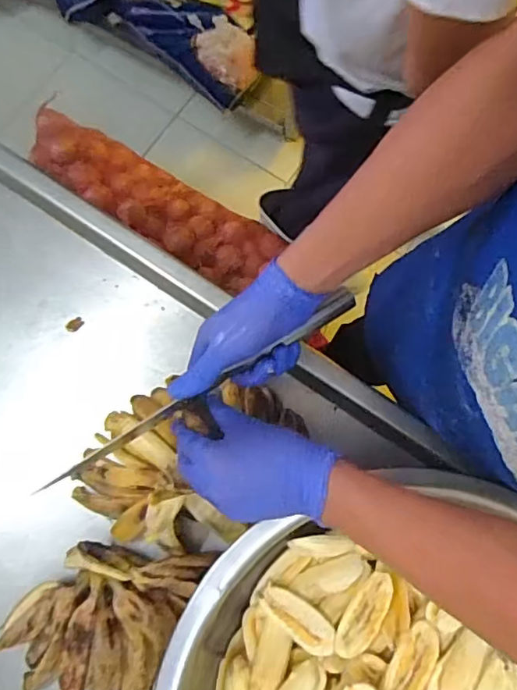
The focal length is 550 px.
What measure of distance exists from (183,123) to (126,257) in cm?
95.8

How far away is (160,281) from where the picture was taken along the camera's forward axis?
66.8 centimetres

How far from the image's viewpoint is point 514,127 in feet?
1.174

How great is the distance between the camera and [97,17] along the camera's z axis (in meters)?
1.350

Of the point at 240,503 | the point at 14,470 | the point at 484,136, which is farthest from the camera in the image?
the point at 14,470

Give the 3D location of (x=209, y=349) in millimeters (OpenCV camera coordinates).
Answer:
(-41, 2, 488)

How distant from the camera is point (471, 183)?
0.390 metres

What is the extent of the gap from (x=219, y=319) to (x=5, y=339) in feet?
1.071

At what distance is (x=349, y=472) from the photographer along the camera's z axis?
0.445m

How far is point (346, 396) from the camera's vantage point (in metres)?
0.636

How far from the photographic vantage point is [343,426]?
27.99 inches

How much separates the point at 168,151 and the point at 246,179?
219 mm

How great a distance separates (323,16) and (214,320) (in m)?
0.309

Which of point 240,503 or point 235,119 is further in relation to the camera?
point 235,119

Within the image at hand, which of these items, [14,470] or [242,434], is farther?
[14,470]

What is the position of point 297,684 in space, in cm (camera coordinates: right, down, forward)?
(4.0, 32.2, 54.7)

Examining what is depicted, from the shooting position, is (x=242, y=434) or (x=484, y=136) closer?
(x=484, y=136)

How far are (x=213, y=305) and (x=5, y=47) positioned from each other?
4.093 feet

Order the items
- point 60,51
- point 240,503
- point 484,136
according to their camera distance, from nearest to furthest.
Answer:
1. point 484,136
2. point 240,503
3. point 60,51

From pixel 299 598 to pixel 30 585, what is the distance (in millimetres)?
292

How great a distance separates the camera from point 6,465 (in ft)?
2.164

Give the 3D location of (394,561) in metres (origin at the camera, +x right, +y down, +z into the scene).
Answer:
(0.102, 0.159, 0.415)

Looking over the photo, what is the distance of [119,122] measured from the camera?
1448mm
